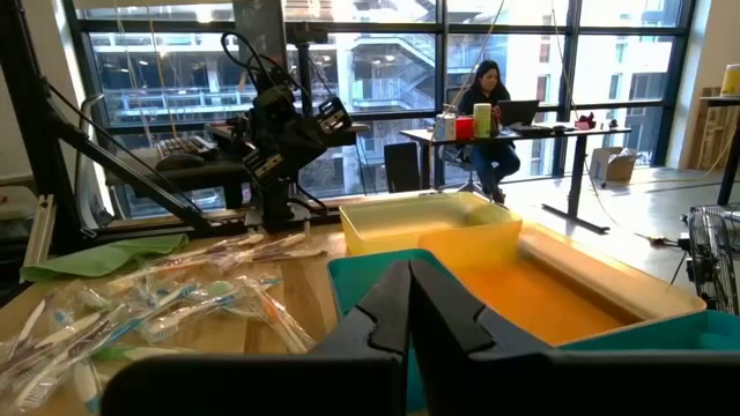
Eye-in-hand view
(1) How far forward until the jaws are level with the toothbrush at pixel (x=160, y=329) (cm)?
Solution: approx. 22.7 cm
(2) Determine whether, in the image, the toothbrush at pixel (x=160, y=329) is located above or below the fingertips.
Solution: below
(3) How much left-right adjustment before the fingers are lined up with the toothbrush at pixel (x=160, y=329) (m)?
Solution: 0.242 m left
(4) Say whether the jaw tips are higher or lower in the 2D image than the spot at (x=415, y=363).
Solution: higher
